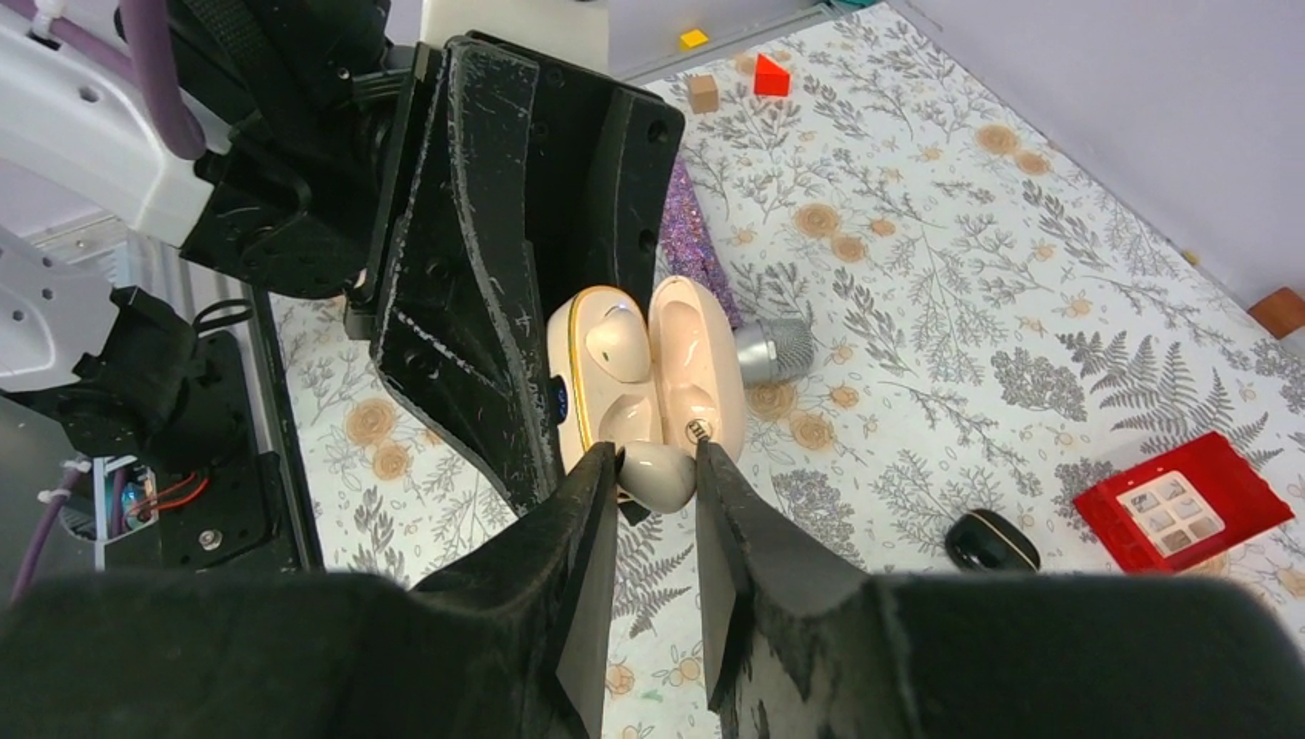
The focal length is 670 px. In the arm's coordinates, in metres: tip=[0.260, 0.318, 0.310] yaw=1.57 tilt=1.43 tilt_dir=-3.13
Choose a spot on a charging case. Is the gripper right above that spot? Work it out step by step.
Charging case: at (673, 404)
Going straight down, the gripper lands at: (689, 665)
Gap right in the image: about 0.003 m
Gap up in the image: about 0.018 m
Image right, in the arm's axes = (cos(yaw), sin(yaw)) = (cos(1.57), sin(1.57)) = (0.001, 1.000)
Image up, in the arm's axes = (-sin(yaw), cos(yaw)) = (-1.000, 0.001)
Move = gap right * image right + gap up * image up = 0.003 * (0.001, 1.000) + 0.018 * (-1.000, 0.001) = (-0.018, 0.003) m
Goal = tip + move = (0.260, 0.318) + (-0.018, 0.003) = (0.242, 0.321) m
Length of the move = sqrt((-0.018)^2 + 0.003^2) = 0.018 m
Lined up (within 0.02 m)? 0.018 < 0.02, so yes
